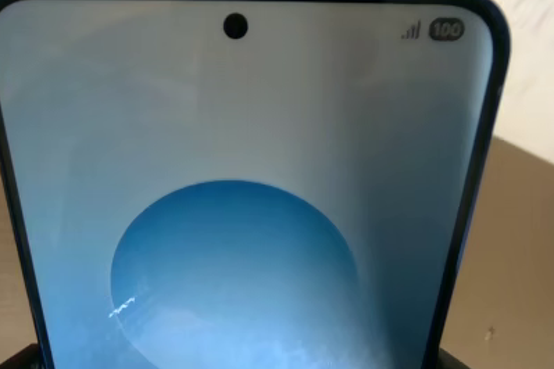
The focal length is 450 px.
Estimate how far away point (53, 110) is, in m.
0.07
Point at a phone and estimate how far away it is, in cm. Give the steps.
Pixel: (242, 126)
Edges: (12, 222), (466, 226)
Span in the image = sqrt((466 - 12)^2 + (226 - 222)^2) = 454 px
Physical span: about 7.9 cm
Depth = focal length * physical span / span in the image = 450 * 7.9 / 454 = 7.8 cm
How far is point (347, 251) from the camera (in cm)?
8.0
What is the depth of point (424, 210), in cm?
7.6
